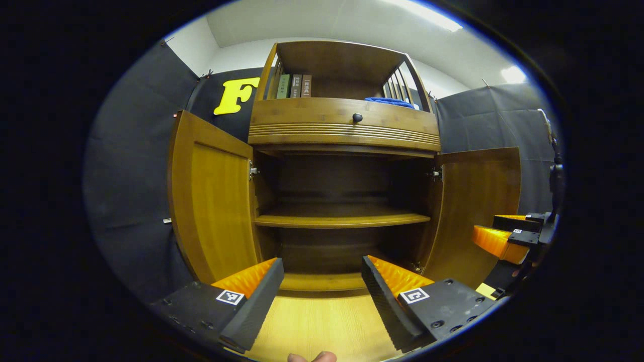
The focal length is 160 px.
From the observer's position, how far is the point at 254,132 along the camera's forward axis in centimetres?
38.4

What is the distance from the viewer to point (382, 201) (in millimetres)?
777

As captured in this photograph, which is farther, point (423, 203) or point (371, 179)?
point (371, 179)

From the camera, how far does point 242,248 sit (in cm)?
30.5

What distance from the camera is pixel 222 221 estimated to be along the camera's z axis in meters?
0.230

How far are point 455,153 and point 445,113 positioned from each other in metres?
1.172

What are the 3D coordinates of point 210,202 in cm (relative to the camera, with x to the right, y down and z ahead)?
(-16.4, 3.1, 19.6)

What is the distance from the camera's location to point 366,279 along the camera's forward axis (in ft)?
0.401

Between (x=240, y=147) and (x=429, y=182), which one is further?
(x=429, y=182)

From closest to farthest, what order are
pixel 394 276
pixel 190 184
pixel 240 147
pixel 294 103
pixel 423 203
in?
pixel 394 276 < pixel 190 184 < pixel 240 147 < pixel 294 103 < pixel 423 203

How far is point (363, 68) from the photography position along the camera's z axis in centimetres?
62.1

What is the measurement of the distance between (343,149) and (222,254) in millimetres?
384

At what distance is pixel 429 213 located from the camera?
16.94 inches

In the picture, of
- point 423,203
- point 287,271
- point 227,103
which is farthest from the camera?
point 227,103

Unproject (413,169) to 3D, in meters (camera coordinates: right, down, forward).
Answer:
(0.361, -0.065, 0.556)

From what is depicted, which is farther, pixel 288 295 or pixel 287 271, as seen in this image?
pixel 287 271

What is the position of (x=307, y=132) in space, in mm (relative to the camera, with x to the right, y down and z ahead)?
(-37, -148, 393)

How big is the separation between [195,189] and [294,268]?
0.605 metres

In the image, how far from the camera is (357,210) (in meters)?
0.585

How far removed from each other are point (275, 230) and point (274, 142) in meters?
0.477

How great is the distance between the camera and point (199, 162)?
165mm

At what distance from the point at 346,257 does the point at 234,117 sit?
1059mm

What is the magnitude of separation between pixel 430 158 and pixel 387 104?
239mm
